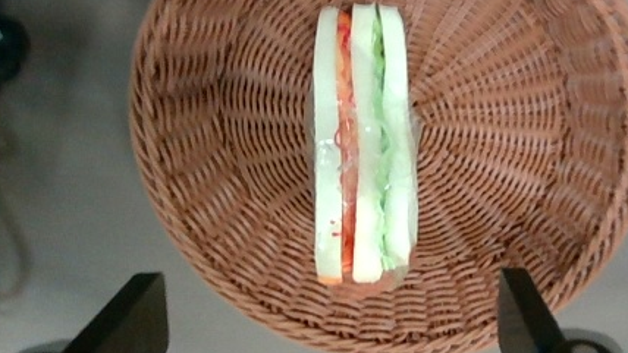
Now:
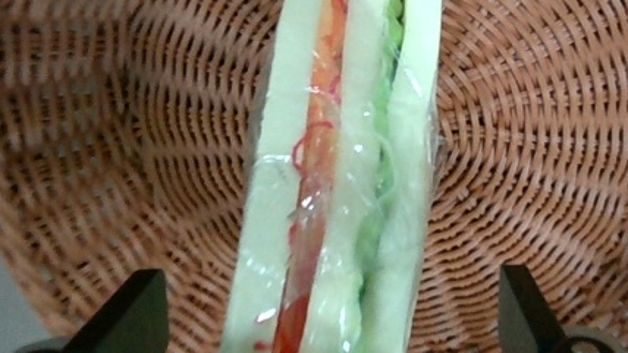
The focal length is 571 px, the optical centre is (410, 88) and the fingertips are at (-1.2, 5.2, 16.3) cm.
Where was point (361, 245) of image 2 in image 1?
[378, 179]
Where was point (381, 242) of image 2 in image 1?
[389, 176]
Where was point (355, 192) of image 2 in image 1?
[370, 152]
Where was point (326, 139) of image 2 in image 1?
[350, 128]
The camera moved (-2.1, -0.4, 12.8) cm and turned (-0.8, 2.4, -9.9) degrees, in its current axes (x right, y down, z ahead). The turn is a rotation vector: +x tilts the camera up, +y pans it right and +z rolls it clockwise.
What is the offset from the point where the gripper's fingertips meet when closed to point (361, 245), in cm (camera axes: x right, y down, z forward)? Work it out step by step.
In image 1: (378, 179)
Lens distortion: small
Corrected for the turn = (378, 179) rotated by (0.8, -2.4, 9.9) degrees = (340, 162)
Shift in y = 162 − 245 = -83 px
Pixels from centre = 162 − 88 = 74 px
Depth = (focal length × move down − pixels from centre × move ahead) / shift = (571 × (-0.4) − 74 × 12.8) / (-83) = (-228.4 − 947.2) / (-83) = -1175.6 / (-83) = 14.2 cm
Right of the camera = (x − centre x) × depth / focal length = (361 − 410) × 14.2 / 571 = -1.2 cm
Down from the camera = (y − centre y) × depth / focal length = (245 − 88) × 14.2 / 571 = 3.9 cm
Offset = (right, down, depth) − fingertips = (-1.2, 3.9, 14.2) − (-1.2, 5.2, 16.3) = (0.0, -1.3, -2.1) cm
Between the fingers? maybe
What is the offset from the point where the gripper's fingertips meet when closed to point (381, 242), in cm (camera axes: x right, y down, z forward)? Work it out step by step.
In image 1: (389, 176)
Lens distortion: small
Corrected for the turn = (389, 176) rotated by (0.8, -2.4, 9.9) degrees = (351, 161)
Shift in y = 161 − 242 = -81 px
Pixels from centre = 161 − 88 = 73 px
Depth = (focal length × move down − pixels from centre × move ahead) / shift = (571 × (-0.4) − 73 × 12.8) / (-81) = (-228.4 − 934.4) / (-81) = -1162.8 / (-81) = 14.4 cm
Right of the camera = (x − centre x) × depth / focal length = (381 − 410) × 14.4 / 571 = -0.7 cm
Down from the camera = (y − centre y) × depth / focal length = (242 − 88) × 14.4 / 571 = 3.9 cm
Offset = (right, down, depth) − fingertips = (-0.7, 3.9, 14.4) − (-1.2, 5.2, 16.3) = (0.5, -1.3, -1.9) cm
Between the fingers? maybe
